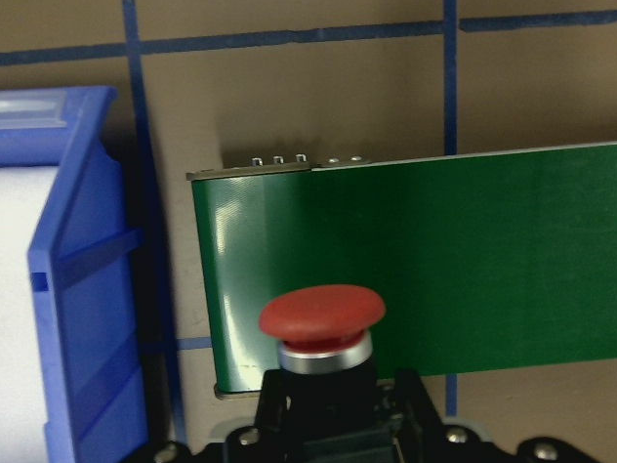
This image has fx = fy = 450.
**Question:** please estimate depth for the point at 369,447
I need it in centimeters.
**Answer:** 10.9 cm.

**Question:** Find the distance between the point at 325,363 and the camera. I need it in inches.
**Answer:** 5.7 in.

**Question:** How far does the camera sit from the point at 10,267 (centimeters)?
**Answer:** 34.3 cm.

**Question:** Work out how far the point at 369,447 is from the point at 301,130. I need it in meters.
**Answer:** 0.278 m.

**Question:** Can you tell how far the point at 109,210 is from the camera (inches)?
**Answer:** 12.7 in.

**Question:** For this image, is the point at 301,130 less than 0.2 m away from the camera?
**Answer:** No.

